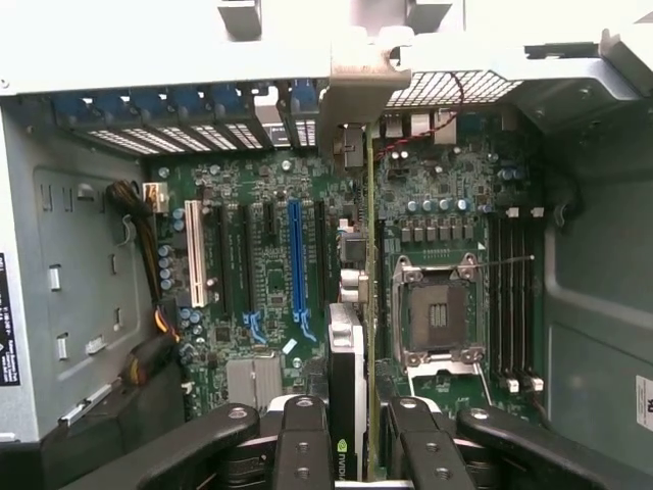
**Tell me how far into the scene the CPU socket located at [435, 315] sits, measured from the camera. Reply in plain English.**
The CPU socket located at [435, 315] lies at roughly 0.338 m from the camera.

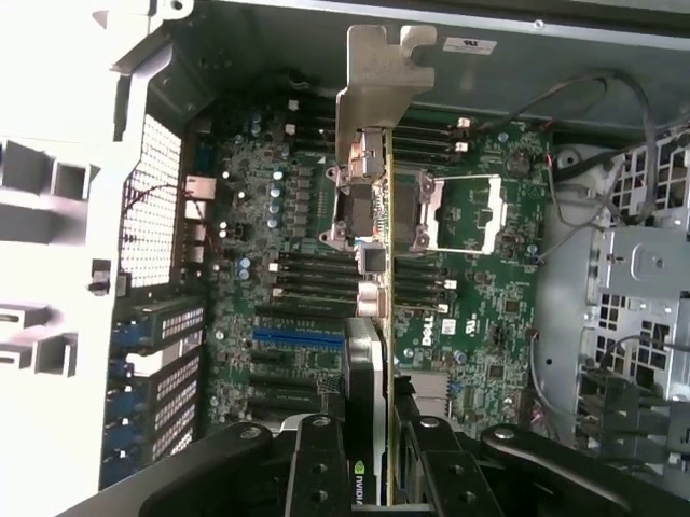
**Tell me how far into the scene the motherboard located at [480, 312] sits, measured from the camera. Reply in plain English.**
The motherboard located at [480, 312] lies at roughly 0.371 m from the camera.

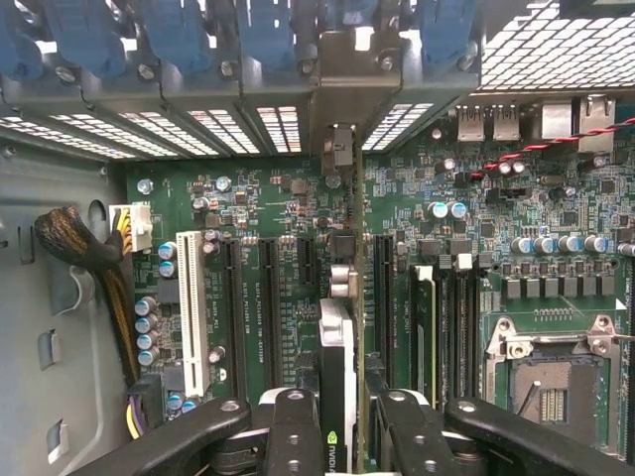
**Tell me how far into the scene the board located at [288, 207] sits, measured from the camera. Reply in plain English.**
The board located at [288, 207] lies at roughly 0.209 m from the camera.

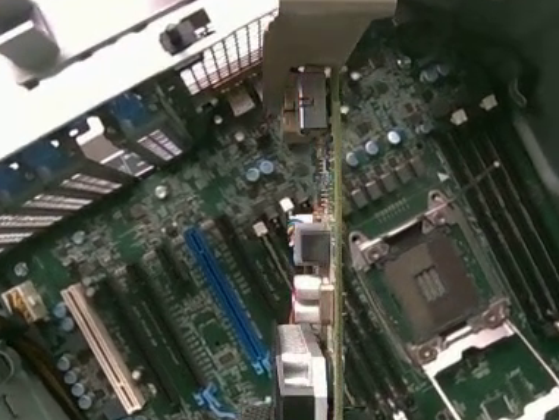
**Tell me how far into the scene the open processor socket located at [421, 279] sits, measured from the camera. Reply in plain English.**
The open processor socket located at [421, 279] lies at roughly 0.360 m from the camera.

